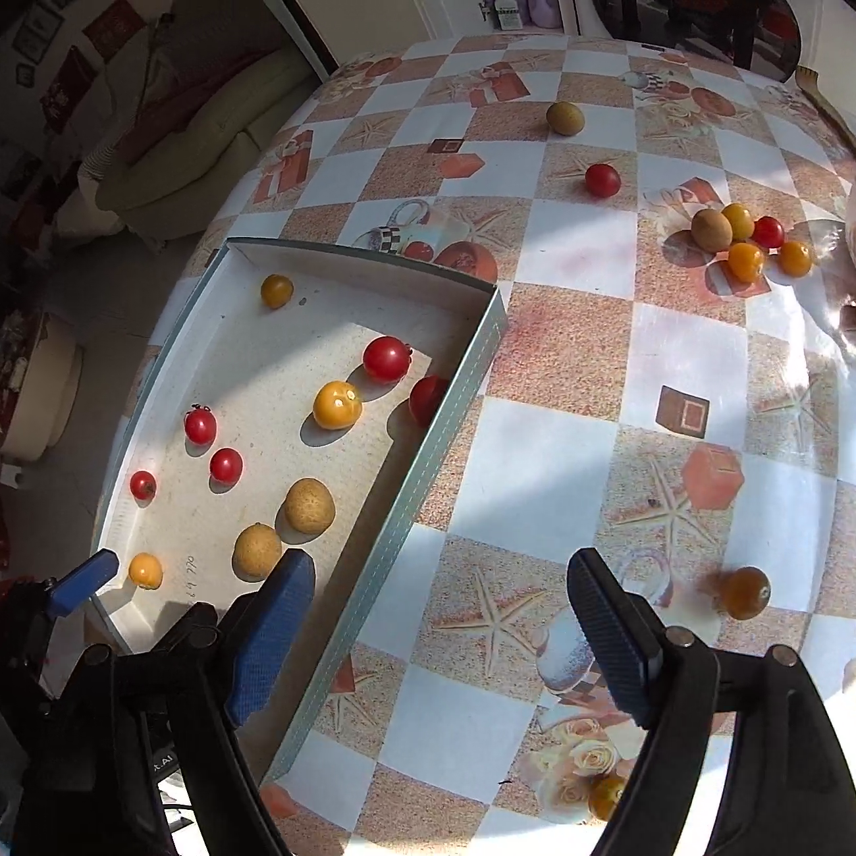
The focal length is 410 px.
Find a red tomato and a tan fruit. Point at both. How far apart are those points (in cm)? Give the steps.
Red tomato: pixel (385, 361), depth ≈ 18.7 cm
Tan fruit: pixel (309, 500), depth ≈ 17.8 cm
Difference in the image plane ≈ 7.3 cm
Depth difference = 18.7 − 17.8 = 0.9 cm
Total distance = √(difference in the image plane² + depth difference²) = √(7.3² + 0.9²) = 7.4 cm
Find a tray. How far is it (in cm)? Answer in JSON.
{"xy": [239, 357], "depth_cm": 24.4}
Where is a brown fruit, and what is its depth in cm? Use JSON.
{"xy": [711, 230], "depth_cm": 15.5}
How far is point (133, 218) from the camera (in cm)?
100.9
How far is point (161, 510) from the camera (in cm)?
23.9
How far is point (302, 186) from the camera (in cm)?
27.8
